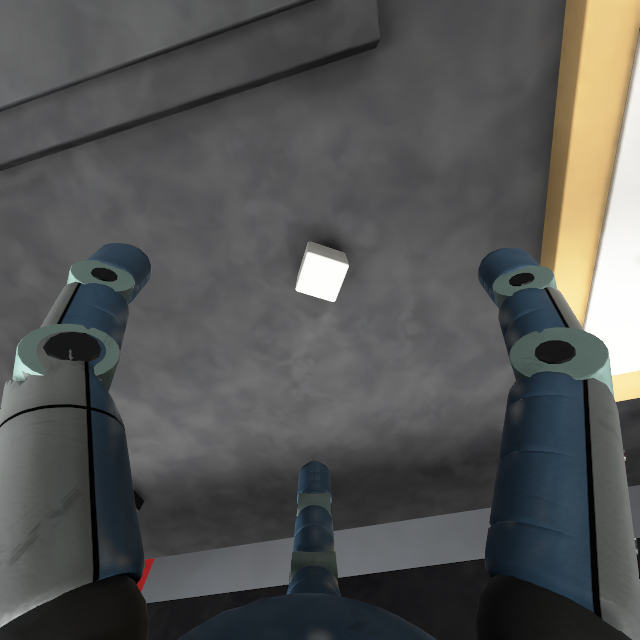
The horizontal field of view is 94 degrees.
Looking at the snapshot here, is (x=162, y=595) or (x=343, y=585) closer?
(x=343, y=585)

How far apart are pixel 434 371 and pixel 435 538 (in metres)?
1.866

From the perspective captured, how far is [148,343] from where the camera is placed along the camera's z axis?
0.298 m

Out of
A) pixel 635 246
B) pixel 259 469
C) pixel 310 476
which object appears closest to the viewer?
pixel 310 476

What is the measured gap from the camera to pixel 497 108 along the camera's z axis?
8.22 inches

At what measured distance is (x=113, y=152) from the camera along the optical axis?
8.62 inches

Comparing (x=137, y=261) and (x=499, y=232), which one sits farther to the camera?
(x=499, y=232)

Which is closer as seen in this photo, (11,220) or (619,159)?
(619,159)

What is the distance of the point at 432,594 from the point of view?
372 millimetres

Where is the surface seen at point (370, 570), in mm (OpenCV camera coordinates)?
(275, 1363, 1622)

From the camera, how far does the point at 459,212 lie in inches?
9.51

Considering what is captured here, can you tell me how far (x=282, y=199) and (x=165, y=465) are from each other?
0.365 meters

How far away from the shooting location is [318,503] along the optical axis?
0.146 metres

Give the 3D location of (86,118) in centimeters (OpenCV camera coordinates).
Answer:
(-15.2, -13.1, 19.4)

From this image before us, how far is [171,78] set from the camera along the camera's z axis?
0.185 metres

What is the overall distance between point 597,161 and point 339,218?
183 mm

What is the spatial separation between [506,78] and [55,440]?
292mm

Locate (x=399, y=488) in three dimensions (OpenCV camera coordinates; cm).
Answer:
(11.1, 23.5, 41.6)

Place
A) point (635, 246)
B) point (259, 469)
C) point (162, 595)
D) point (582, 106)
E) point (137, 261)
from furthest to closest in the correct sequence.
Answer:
1. point (162, 595)
2. point (259, 469)
3. point (635, 246)
4. point (582, 106)
5. point (137, 261)

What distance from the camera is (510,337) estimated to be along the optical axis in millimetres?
80

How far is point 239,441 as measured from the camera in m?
0.367

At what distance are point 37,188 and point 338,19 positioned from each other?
0.247 meters

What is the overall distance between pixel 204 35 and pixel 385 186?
5.71 inches
